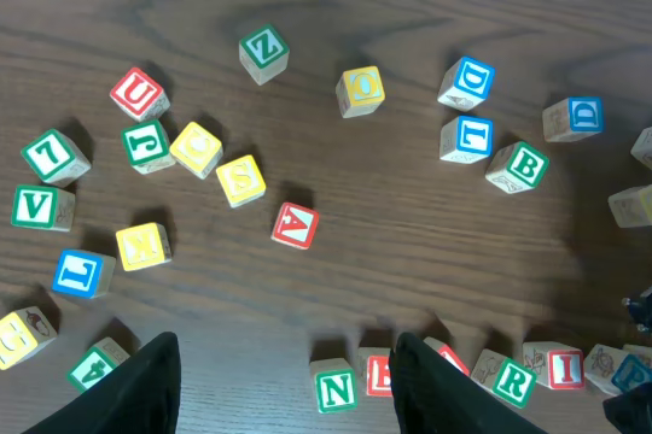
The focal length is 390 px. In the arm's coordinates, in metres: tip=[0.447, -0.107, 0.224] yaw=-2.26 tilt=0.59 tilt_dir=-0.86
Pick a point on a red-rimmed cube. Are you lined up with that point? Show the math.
Red-rimmed cube: at (139, 97)
Going straight down, the gripper lands at: (250, 293)
Gap right in the picture ≈ -0.088 m
Gap up in the picture ≈ 0.149 m
Picture right, in the arm's axes = (cos(yaw), sin(yaw)) = (cos(-2.26), sin(-2.26)) = (-0.636, -0.772)
Picture up, in the arm's axes = (-sin(yaw), cos(yaw)) = (0.772, -0.636)
Move = gap right × picture right + gap up × picture up = -0.088 × (-0.636, -0.772) + 0.149 × (0.772, -0.636) = (0.171, -0.027) m
New position = tip + move = (0.447, -0.107) + (0.171, -0.027) = (0.618, -0.134) m
Distance to move = √(0.171² + (-0.027)²) = 0.173 m
Lined up (within 0.02 m)? 0.173 ≥ 0.02, so no
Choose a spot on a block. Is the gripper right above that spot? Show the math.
Block: at (18, 336)
Going straight down, the gripper lands at: (250, 293)
Gap right in the picture ≈ -0.164 m
Gap up in the picture ≈ -0.029 m
Picture right, in the arm's axes = (cos(yaw), sin(yaw)) = (cos(-2.26), sin(-2.26)) = (-0.636, -0.772)
Picture up, in the arm's axes = (-sin(yaw), cos(yaw)) = (0.772, -0.636)
Move = gap right × picture right + gap up × picture up = -0.164 × (-0.636, -0.772) + (-0.029) × (0.772, -0.636) = (0.082, 0.145) m
New position = tip + move = (0.447, -0.107) + (0.082, 0.145) = (0.529, 0.038) m
Distance to move = √(0.082² + 0.145²) = 0.167 m
Lined up (within 0.02 m)? 0.167 ≥ 0.02, so no
